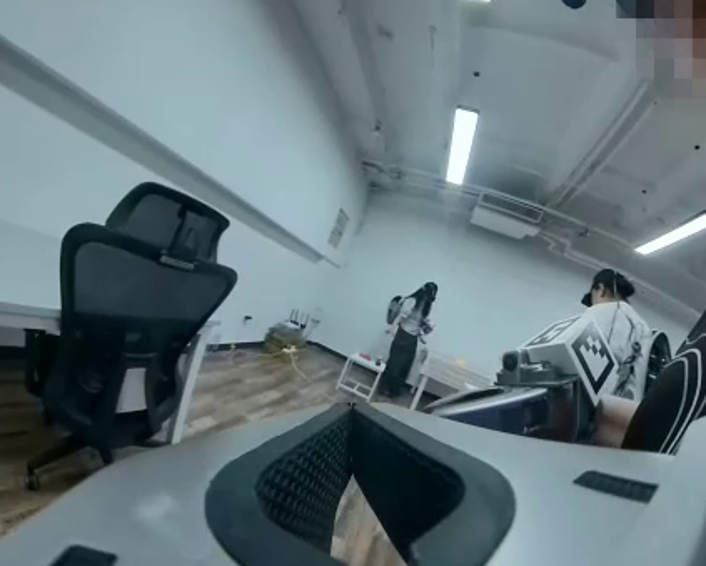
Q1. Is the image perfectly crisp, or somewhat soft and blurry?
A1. Somewhat soft and blurry

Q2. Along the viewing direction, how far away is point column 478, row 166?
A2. 3.12 m

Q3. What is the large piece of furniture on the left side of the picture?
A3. It is a black mesh office chair with a headrest.

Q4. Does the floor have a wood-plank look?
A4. Yes, it does

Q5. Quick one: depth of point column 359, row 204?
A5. 4.15 m

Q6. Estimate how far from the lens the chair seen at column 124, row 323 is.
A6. 0.55 m

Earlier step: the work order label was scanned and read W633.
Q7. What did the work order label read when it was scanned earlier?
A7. W633

